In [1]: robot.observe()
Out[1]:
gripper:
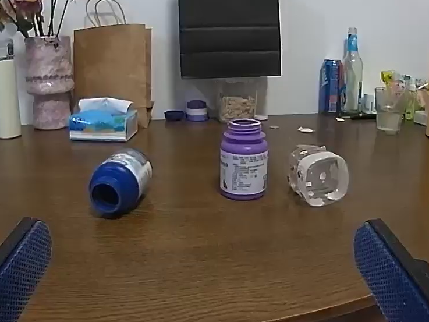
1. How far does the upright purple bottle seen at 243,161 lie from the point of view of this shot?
around 447 millimeters
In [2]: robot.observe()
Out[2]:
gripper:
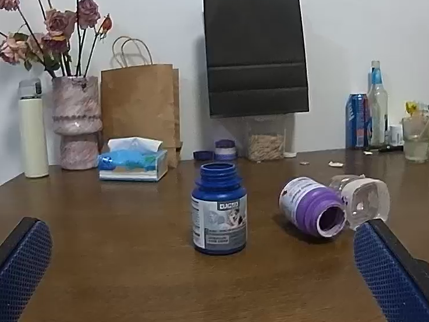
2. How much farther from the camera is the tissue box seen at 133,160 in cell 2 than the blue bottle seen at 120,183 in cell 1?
338 millimeters
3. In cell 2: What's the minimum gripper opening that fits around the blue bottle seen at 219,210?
around 62 millimeters
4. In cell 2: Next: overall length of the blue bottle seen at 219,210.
around 107 millimeters
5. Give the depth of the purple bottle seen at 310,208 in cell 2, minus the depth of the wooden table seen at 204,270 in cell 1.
87 millimeters
